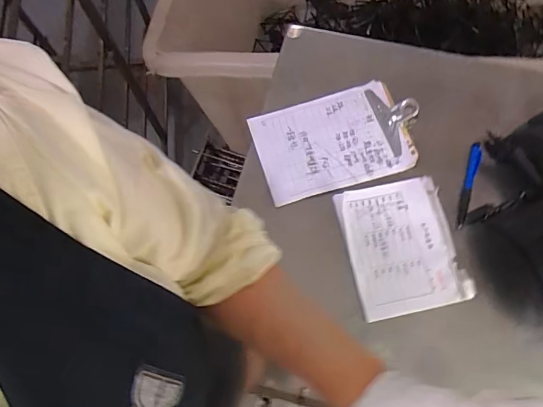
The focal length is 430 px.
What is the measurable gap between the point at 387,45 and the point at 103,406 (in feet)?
2.14

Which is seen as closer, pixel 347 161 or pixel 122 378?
pixel 122 378

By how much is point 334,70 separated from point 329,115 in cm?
16.3

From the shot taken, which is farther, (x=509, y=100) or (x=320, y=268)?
(x=509, y=100)

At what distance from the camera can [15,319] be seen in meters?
0.22

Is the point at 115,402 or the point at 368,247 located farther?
the point at 368,247

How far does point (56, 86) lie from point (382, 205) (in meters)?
0.45

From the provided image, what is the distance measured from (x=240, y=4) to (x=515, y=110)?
85.5 centimetres

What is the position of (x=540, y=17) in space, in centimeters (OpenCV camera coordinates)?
(89.5, -62.0, 142.7)

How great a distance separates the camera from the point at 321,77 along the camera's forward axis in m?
0.79

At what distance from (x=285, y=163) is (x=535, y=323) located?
0.38 m

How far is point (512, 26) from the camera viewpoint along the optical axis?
1443 millimetres

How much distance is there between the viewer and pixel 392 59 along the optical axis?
0.73 meters

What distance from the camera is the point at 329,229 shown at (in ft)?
1.94

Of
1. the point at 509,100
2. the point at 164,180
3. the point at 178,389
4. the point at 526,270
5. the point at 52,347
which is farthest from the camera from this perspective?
the point at 509,100

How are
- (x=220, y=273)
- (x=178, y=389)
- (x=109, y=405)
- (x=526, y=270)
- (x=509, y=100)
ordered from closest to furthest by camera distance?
1. (x=109, y=405)
2. (x=178, y=389)
3. (x=220, y=273)
4. (x=526, y=270)
5. (x=509, y=100)

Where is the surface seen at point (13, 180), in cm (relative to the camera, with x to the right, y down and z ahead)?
(-13.2, -1.2, 22.0)

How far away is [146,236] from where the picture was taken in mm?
307

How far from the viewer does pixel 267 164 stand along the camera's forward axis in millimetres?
615

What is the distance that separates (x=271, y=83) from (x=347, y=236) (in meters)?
0.35

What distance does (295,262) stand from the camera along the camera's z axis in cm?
58.0

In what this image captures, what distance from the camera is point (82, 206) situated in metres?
0.25

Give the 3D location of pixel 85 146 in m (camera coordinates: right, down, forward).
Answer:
(-0.111, -0.034, 0.256)
